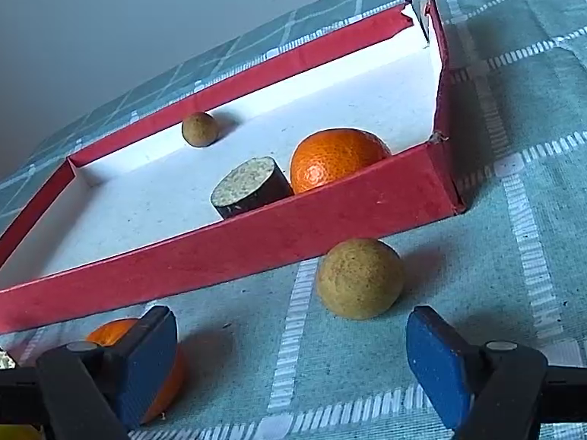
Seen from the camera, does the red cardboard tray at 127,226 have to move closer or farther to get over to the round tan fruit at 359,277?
closer

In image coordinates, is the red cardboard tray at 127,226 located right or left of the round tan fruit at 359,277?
left

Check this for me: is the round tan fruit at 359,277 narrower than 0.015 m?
No

